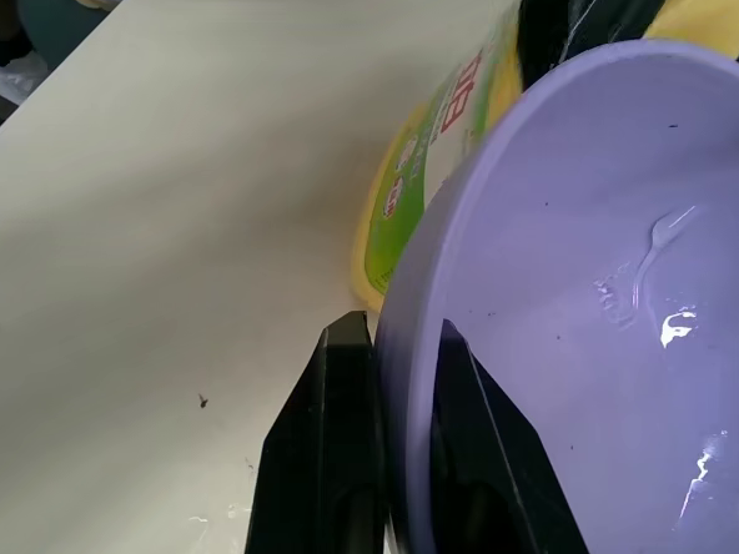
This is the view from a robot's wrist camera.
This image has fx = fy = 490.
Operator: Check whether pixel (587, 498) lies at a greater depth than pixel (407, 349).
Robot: Yes.
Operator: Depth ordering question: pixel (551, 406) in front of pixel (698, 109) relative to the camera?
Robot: No.
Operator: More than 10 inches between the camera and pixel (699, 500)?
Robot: No.
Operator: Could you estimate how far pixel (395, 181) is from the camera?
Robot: 9.5 inches or so.
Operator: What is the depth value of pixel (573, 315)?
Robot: Close to 5.3 inches.
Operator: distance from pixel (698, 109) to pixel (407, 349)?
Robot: Best guess: 3.3 inches.
